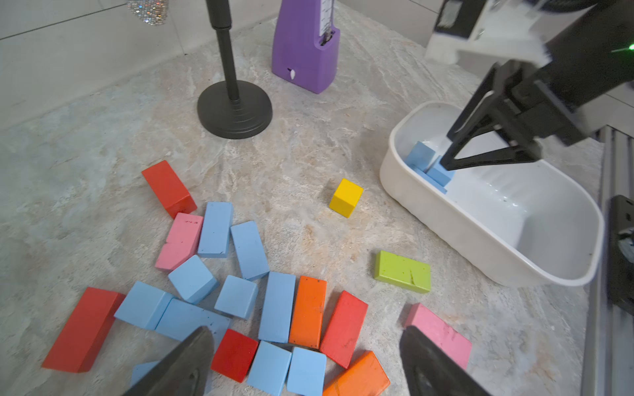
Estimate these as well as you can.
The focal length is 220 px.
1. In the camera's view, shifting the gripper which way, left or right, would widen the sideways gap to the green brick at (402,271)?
Left
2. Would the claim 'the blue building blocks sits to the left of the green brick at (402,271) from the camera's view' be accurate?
Yes
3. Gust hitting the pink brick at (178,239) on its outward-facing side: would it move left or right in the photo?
Right
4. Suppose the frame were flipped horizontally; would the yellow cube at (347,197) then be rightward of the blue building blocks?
No
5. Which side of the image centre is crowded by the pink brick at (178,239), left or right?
Left
